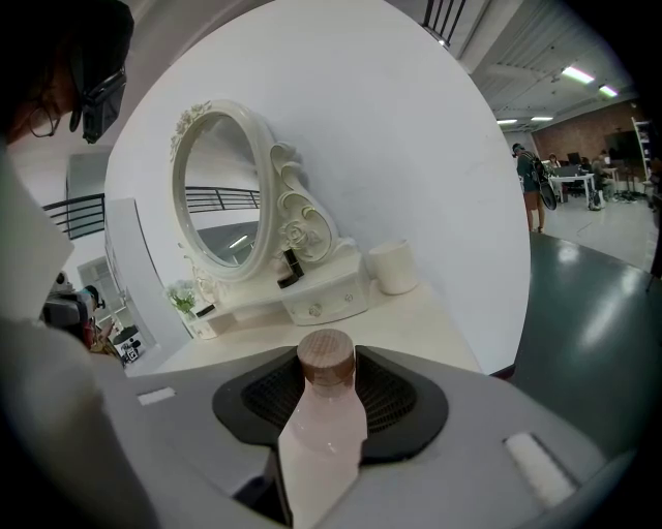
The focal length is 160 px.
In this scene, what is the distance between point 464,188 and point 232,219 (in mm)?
4748

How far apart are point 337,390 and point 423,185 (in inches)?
16.30

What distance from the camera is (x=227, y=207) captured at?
3.653m

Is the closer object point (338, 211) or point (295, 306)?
point (295, 306)

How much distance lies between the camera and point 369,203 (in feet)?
1.135

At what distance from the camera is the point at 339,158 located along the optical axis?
0.325 m

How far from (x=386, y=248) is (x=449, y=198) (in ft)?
0.705

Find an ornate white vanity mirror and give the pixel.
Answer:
[222,195]

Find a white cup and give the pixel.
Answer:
[391,268]

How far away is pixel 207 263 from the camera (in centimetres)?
52.6

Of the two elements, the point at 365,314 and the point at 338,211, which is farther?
the point at 338,211

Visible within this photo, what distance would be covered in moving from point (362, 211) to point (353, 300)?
210 mm

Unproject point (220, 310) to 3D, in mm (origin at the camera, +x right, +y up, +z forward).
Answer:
(-353, -135, 433)

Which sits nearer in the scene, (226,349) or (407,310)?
(407,310)

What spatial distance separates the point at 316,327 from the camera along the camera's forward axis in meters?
0.312

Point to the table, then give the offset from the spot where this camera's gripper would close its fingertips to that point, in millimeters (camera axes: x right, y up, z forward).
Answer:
(414, 321), offset (135, -29, 110)

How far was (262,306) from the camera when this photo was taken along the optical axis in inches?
20.04

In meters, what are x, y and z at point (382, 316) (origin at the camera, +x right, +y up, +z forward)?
(0.090, -0.085, 0.261)

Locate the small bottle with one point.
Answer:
[324, 433]

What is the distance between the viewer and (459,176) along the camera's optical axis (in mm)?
285

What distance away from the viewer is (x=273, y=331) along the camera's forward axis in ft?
1.222
